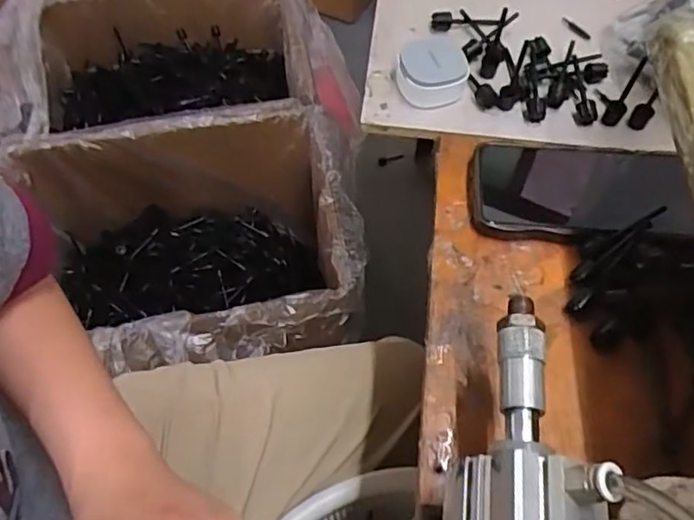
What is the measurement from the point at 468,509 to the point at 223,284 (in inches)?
28.40

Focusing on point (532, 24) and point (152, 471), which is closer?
point (152, 471)

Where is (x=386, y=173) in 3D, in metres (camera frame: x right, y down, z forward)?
(0.091, -0.201, 1.354)

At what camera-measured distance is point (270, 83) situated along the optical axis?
101.0 cm

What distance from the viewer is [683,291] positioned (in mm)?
364

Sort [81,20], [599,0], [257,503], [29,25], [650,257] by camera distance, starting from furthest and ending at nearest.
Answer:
1. [81,20]
2. [29,25]
3. [599,0]
4. [257,503]
5. [650,257]

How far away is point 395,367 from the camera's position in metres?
0.521

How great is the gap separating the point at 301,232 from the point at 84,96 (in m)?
0.465

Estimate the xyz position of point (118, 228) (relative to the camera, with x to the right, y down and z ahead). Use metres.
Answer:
(-0.375, -0.052, 0.951)

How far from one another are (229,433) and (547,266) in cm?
28.3

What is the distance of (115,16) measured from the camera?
3.313ft

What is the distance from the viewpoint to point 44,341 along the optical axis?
1.144 ft

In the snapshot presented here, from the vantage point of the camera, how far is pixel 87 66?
108.3 cm

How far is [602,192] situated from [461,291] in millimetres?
219

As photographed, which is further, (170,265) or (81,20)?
(81,20)

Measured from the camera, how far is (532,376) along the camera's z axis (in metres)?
0.283

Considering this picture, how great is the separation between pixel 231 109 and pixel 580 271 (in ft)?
1.896

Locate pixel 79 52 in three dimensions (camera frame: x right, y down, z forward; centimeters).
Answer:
(-49.0, -38.0, 105.7)

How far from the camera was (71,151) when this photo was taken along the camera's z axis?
0.805 m

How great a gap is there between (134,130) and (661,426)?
725 millimetres

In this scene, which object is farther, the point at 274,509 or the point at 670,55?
the point at 274,509

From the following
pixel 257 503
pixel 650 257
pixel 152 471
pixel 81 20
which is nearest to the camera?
pixel 152 471

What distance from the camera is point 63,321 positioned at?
1.203 feet
